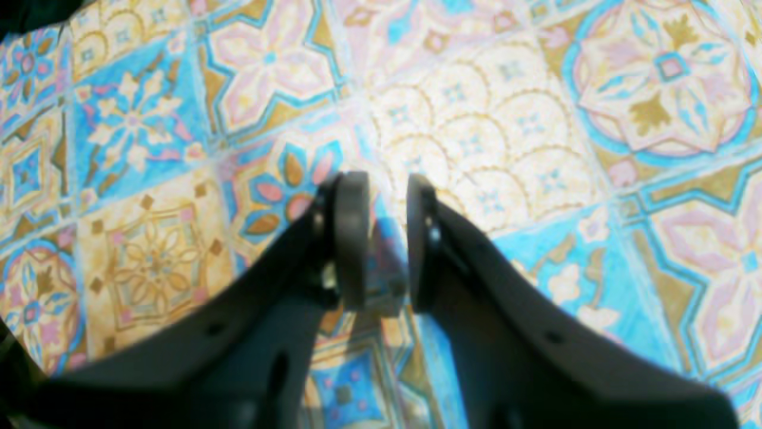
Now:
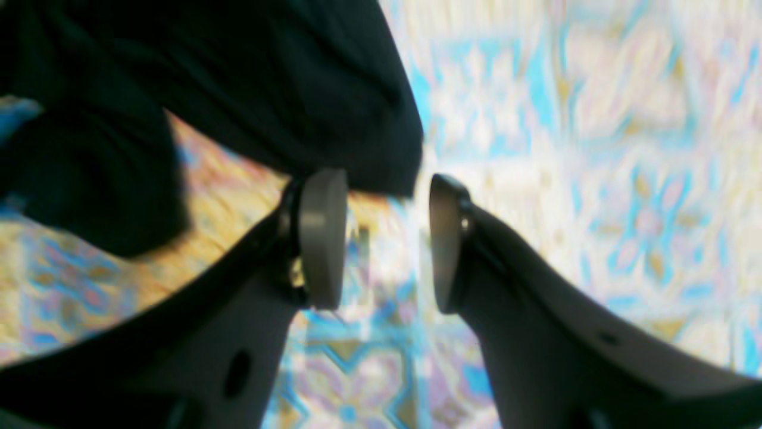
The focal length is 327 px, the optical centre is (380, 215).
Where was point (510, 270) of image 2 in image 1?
on the gripper
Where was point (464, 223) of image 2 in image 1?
on the gripper
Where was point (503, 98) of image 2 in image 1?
out of view
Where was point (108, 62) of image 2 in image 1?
out of view
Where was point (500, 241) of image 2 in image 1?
on the gripper
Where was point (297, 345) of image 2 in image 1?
[220, 22]
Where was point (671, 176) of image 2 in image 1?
out of view
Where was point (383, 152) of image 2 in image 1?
out of view
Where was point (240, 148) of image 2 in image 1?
out of view
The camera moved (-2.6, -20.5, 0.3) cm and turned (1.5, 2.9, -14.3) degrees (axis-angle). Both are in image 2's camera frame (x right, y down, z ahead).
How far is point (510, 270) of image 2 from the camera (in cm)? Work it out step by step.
Match in image 1: it moves with the camera, so can't triangulate
Estimated depth ≈ 7.1 cm
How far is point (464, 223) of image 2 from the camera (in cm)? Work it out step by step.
Match in image 1: it moves with the camera, so can't triangulate
Estimated depth ≈ 8.5 cm
